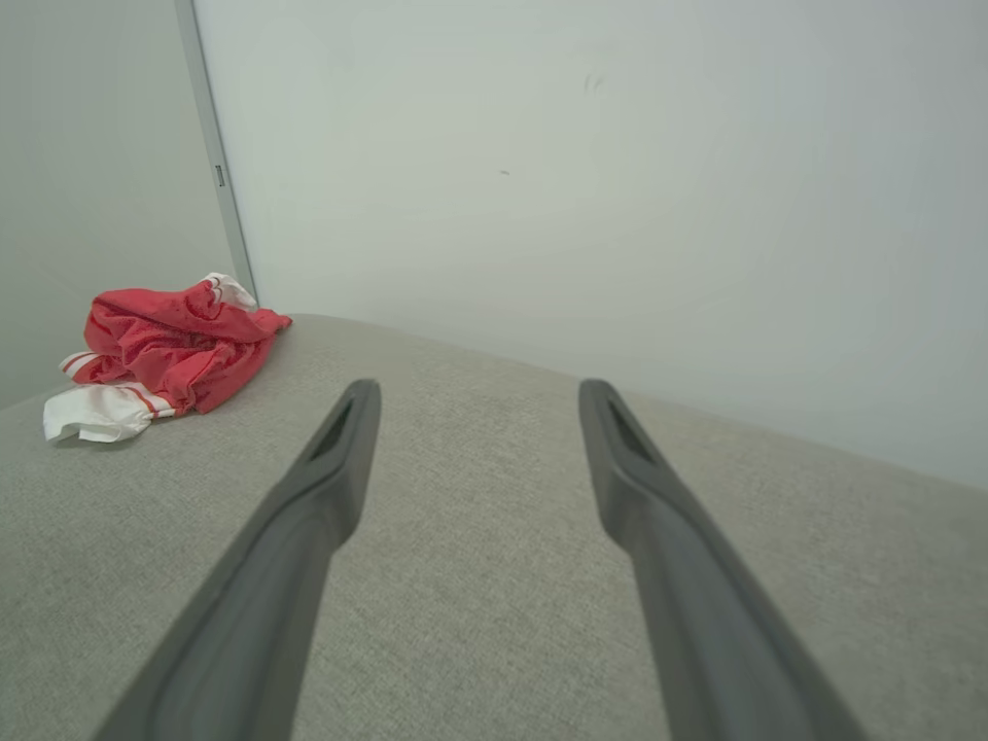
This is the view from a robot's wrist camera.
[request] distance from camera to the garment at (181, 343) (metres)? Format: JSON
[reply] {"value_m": 0.412}
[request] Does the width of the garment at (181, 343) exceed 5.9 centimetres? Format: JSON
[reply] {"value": true}
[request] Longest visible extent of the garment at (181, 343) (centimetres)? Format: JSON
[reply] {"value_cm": 18.8}
